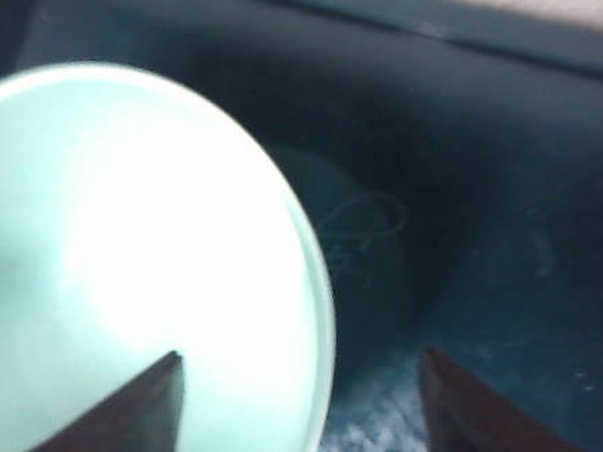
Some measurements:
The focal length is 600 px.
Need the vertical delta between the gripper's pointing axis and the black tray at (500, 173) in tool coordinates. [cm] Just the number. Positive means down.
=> -2.7
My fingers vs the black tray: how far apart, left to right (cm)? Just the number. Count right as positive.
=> 5.3
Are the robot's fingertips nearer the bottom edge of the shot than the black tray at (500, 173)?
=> yes
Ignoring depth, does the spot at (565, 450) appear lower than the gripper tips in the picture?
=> yes
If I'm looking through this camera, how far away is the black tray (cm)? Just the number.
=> 16.1
